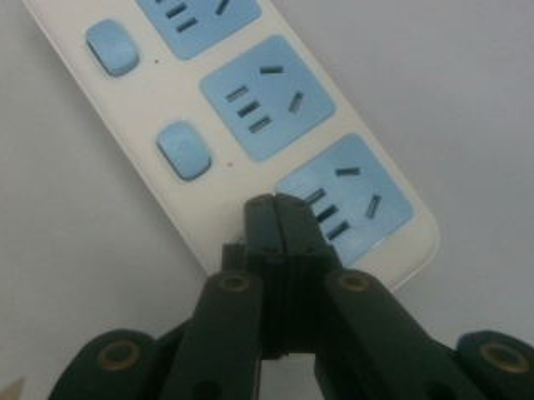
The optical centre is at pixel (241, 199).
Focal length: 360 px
Input: how far is the power strip from the camera along each axis (x forward, y right, z up)? give three numbers in centimeters.
Output: (11.5, -0.3, 2.5)
Input: Identify the small blue switch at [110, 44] and give its position relative to the camera as x, y, z in centimeters, using the axes x forward, y right, z up.
Output: (11.5, -4.1, 5.0)
